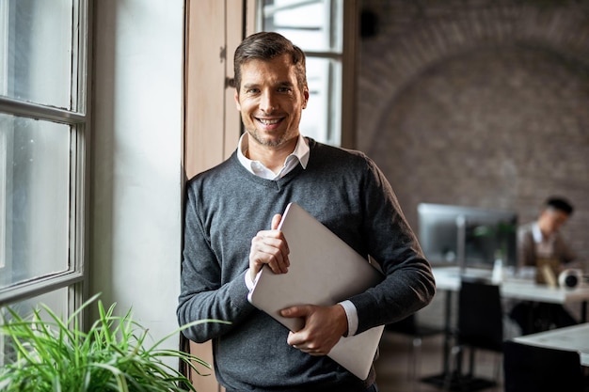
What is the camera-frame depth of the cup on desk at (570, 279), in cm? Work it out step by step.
Opposite edges: (558, 279), (583, 279)
Physical span parallel to the image plane ≈ 18.2 cm
Apparent span = 583 - 558 = 25 px
Focal length ≈ 740 px
Distance from the camera = focal length × physical span / apparent span = 740 × 18.2 / 25 = 538.7 cm
